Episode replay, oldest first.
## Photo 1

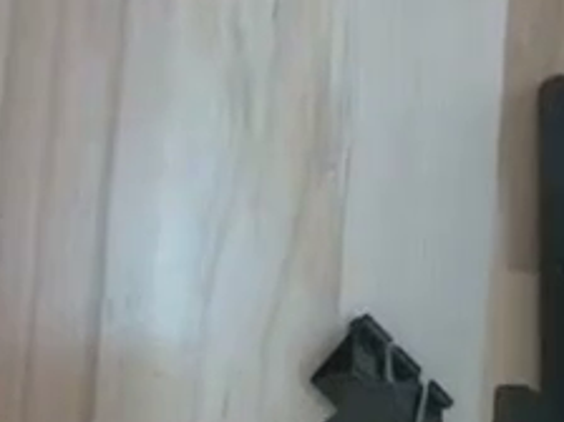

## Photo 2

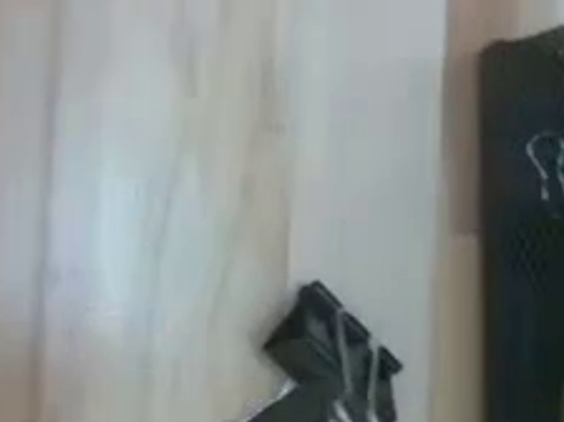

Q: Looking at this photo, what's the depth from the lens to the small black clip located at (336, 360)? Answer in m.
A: 0.179 m
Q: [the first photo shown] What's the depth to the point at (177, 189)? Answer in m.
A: 0.178 m
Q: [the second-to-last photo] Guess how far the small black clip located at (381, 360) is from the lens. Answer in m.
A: 0.182 m
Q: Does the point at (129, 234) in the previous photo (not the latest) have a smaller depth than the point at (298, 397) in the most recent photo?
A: no
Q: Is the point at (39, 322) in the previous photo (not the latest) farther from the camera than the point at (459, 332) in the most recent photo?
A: no
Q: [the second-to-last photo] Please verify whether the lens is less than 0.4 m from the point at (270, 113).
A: yes
